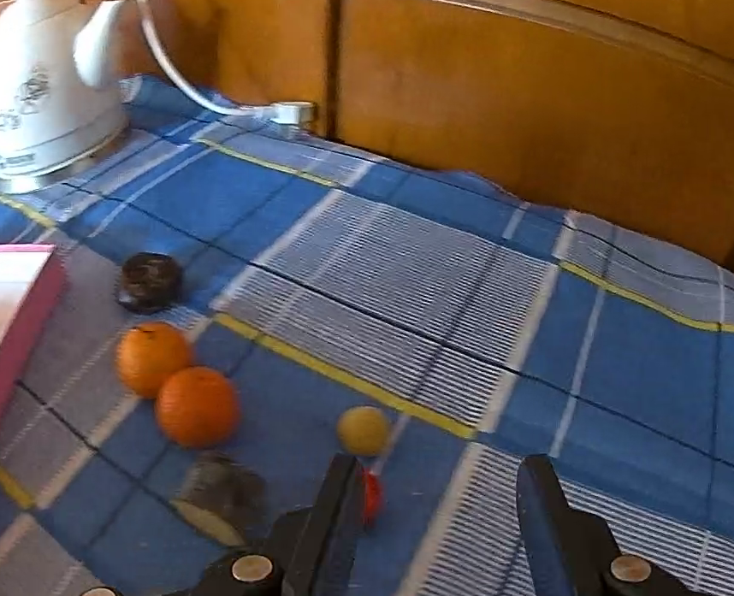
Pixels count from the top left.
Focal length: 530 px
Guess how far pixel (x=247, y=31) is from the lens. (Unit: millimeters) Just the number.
463

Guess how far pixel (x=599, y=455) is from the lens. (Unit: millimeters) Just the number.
247

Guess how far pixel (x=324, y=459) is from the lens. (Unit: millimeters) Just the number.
247

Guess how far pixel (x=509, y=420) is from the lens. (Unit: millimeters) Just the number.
264

